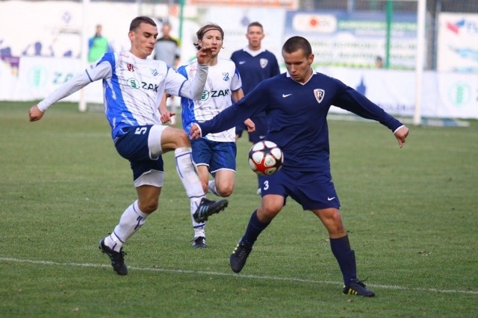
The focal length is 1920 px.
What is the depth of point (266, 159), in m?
14.820
